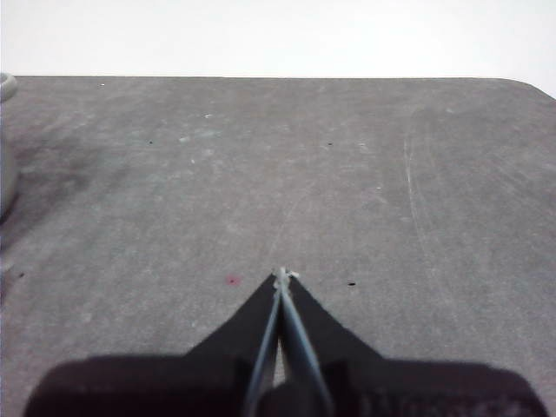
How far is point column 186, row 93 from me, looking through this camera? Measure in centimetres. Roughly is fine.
65 centimetres
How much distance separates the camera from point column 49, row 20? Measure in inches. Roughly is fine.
26 inches
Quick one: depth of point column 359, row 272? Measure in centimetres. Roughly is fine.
30 centimetres
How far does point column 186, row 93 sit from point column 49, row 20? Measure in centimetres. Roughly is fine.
27 centimetres
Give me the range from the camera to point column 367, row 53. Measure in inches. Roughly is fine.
27 inches
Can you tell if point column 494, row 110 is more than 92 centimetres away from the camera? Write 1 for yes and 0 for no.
0
